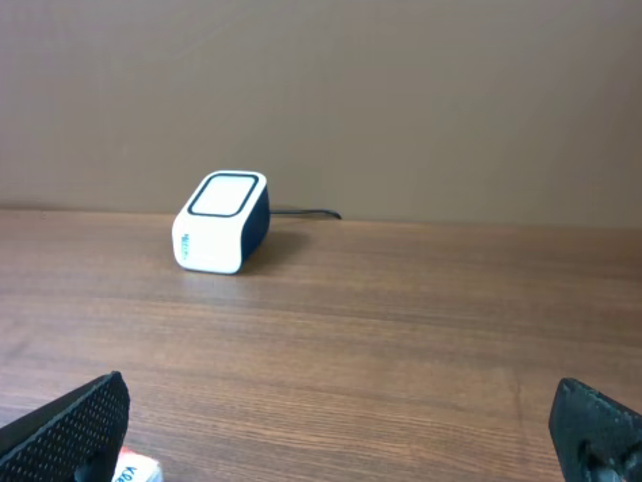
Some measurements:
Is the white barcode scanner at (222,220) left or right of the gripper, and by how much (cm)? No need to be exact. Return JSON. Positive means left.
=> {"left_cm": 14}
So how far away from us is the white barcode scanner at (222,220) in this picture (cm)? No need to be exact. Return JSON.
=> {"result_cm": 50}
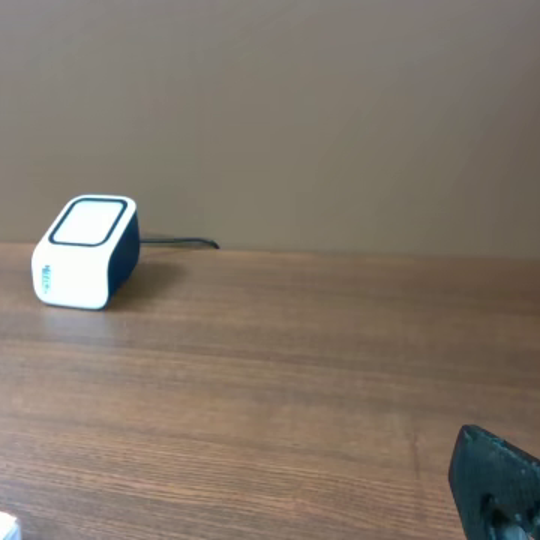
Is the white barcode scanner at (87,249) left or right of the gripper, and by how much (cm)? No need to be exact. Return JSON. Count left as positive.
=> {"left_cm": 14}
So how far away from us is the white barcode scanner at (87,249) in this picture (cm)? No need to be exact. Return JSON.
=> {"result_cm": 50}
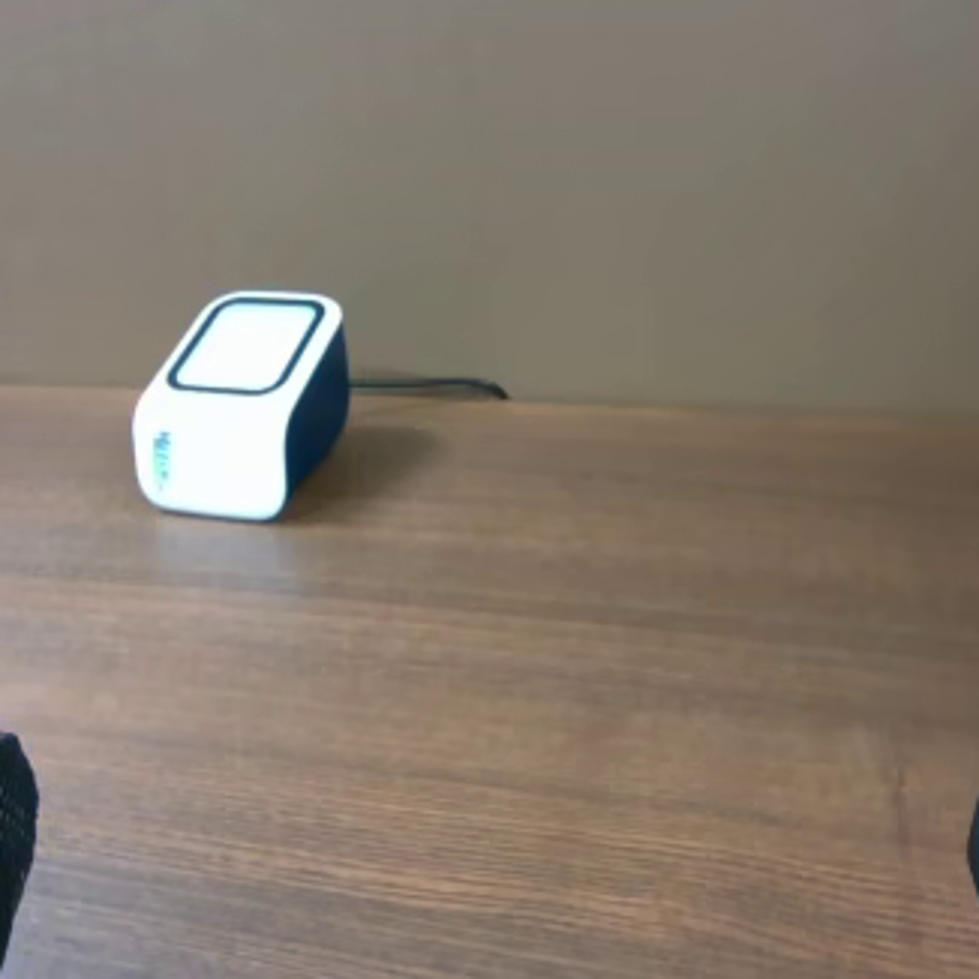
Is the white barcode scanner at (244,403) left or right of the gripper, and by how much (cm)? No need to be exact. Return JSON. Count left as positive.
=> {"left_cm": 14}
So how far away from us is the white barcode scanner at (244,403) in this picture (cm)? No need to be exact. Return JSON.
=> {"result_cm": 50}
